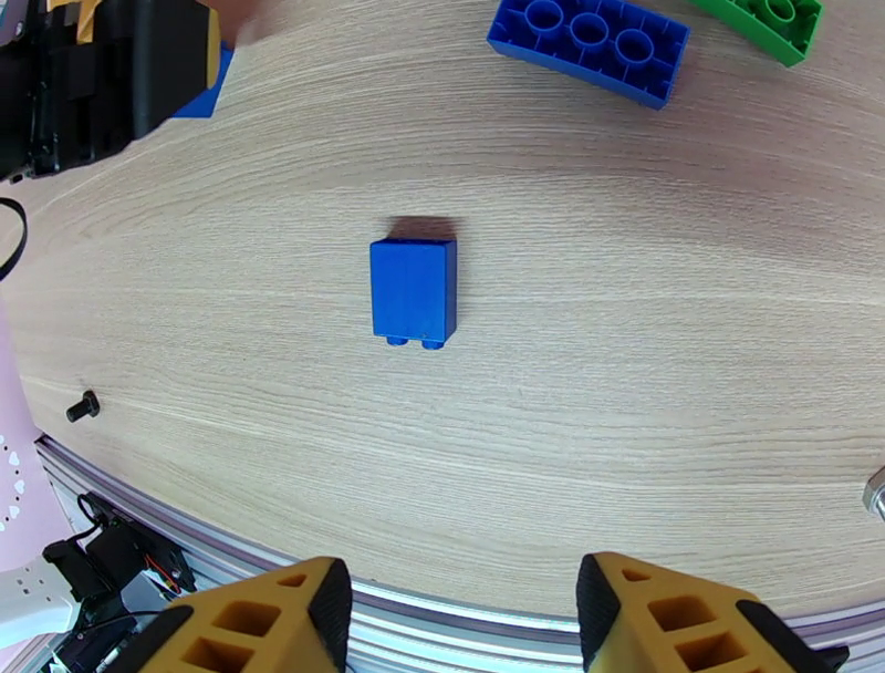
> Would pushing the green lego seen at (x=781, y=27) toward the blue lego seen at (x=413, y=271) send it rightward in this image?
no
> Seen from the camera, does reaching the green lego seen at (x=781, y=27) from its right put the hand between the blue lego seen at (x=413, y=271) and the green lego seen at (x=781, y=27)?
no
